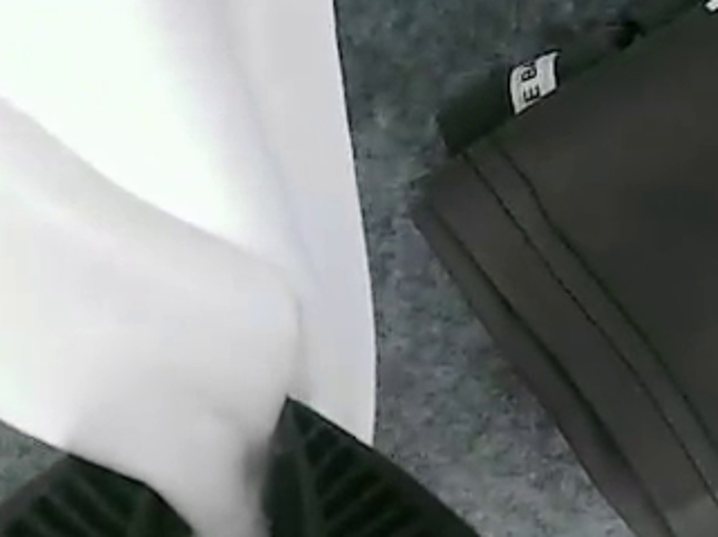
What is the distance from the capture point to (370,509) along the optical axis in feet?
0.353

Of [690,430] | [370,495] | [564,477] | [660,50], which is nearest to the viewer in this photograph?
[370,495]

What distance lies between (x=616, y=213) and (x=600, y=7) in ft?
0.148

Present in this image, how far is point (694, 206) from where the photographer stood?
21.9cm

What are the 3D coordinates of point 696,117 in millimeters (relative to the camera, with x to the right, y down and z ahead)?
(69, -31, 212)

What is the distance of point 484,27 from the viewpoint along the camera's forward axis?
0.721 ft

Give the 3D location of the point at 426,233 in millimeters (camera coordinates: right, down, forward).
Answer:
(14, -7, 212)

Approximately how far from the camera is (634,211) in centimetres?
21.6

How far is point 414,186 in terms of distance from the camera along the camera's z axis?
23.1 cm

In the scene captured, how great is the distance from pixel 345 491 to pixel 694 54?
132 mm

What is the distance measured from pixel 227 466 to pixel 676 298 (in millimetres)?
131

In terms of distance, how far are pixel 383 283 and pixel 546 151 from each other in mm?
53

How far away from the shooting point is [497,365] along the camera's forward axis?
0.817ft

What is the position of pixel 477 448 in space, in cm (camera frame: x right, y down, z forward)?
(3.0, 4.6, 25.7)

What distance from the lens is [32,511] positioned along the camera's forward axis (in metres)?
0.103

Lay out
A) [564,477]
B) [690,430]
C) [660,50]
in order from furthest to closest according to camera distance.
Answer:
[564,477] → [690,430] → [660,50]

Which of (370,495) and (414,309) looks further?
(414,309)

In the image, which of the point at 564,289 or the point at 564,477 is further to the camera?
the point at 564,477

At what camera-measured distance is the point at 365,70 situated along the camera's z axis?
221 millimetres

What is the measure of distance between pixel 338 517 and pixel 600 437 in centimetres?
13.2

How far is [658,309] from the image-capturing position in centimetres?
22.1
